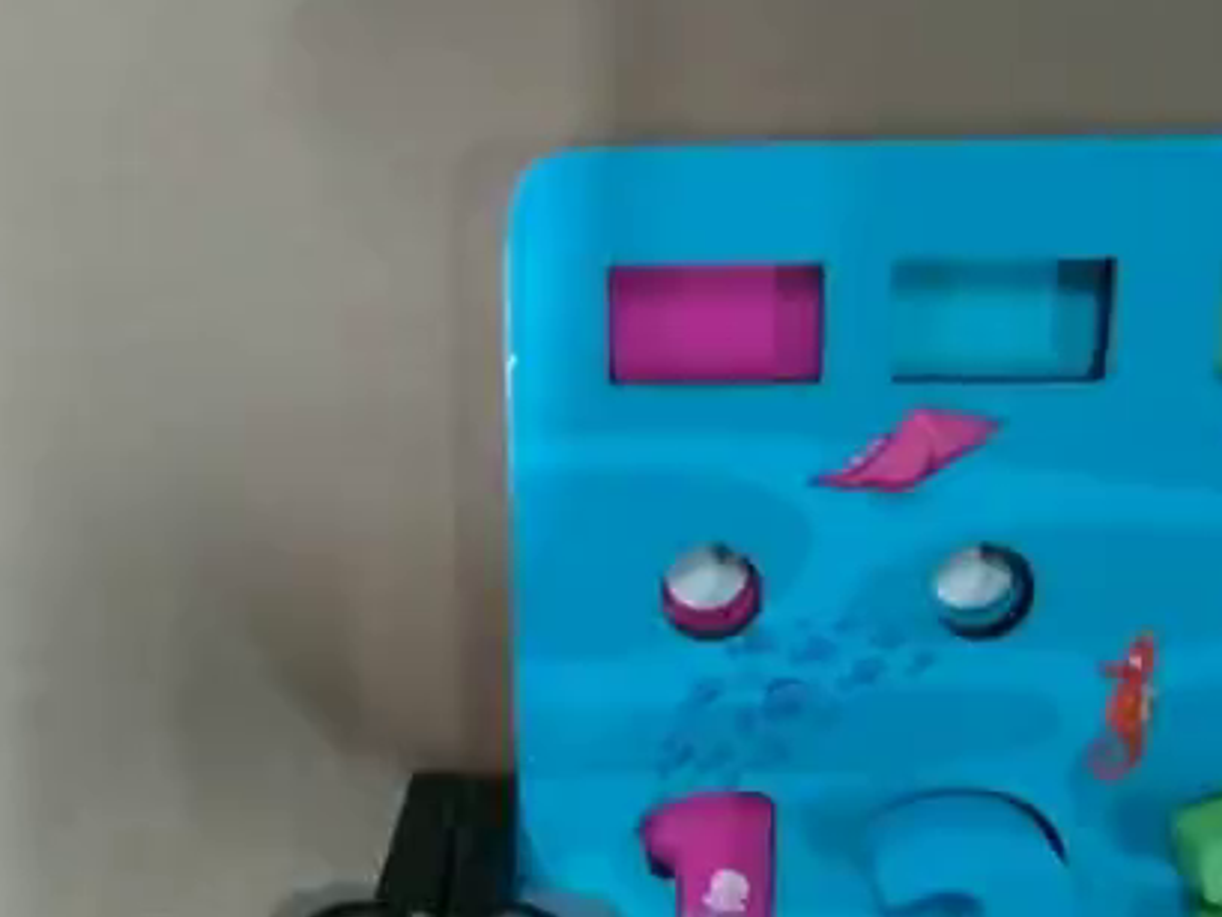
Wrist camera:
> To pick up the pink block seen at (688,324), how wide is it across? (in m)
0.013 metres.
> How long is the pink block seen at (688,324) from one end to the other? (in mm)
24 millimetres.
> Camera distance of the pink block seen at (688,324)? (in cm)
13.4 centimetres.
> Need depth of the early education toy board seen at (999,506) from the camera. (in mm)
136 millimetres.
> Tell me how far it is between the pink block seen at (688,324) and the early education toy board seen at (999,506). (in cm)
4.3 centimetres.
